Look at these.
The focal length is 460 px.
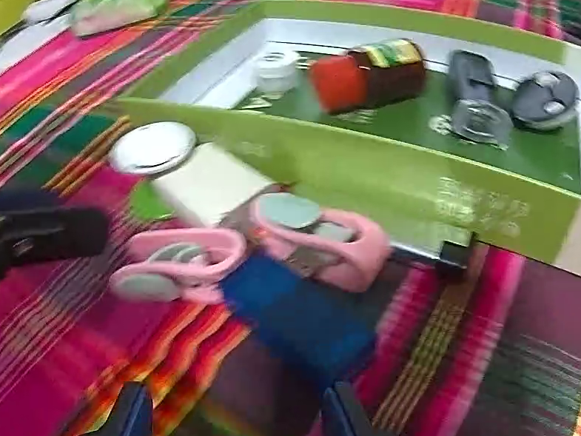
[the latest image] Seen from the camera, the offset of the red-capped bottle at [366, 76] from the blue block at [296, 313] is 0.046 metres to the right, 0.109 metres up and 0.061 metres forward.
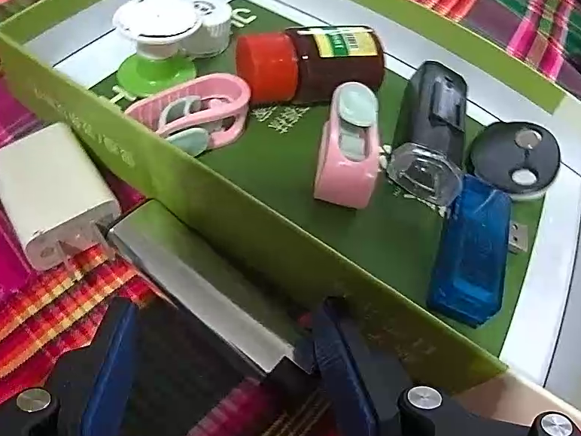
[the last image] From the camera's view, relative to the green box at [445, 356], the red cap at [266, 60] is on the left.
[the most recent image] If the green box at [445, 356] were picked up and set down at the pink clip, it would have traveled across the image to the left.
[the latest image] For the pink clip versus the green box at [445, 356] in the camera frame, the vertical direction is up.
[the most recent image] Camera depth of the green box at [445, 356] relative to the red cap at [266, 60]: closer.
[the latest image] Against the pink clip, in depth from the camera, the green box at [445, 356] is closer.
